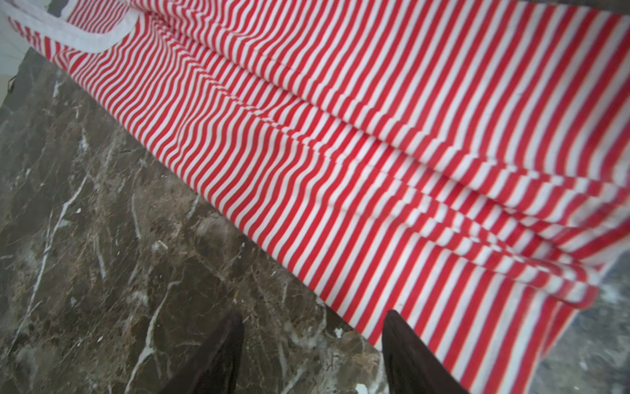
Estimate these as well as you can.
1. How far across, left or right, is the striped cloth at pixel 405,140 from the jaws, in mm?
right 60 mm
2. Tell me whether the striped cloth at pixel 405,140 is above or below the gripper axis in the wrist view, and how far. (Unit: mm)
up 56 mm
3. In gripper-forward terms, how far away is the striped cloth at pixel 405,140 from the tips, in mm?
76 mm
